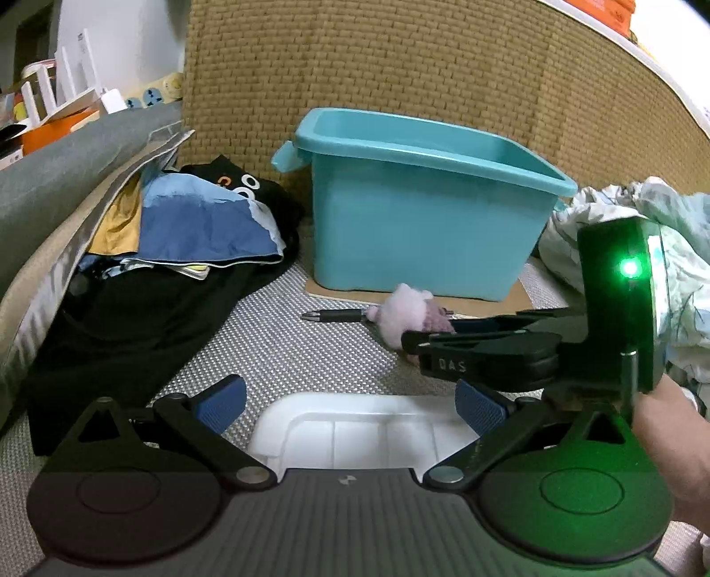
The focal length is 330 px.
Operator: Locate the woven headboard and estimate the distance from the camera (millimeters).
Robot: (399, 67), 371 mm
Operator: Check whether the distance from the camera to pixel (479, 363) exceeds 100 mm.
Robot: yes
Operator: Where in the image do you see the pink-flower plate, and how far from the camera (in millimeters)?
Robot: no pink-flower plate in this image
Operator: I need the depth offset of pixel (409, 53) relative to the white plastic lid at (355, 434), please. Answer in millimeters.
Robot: around 156 mm
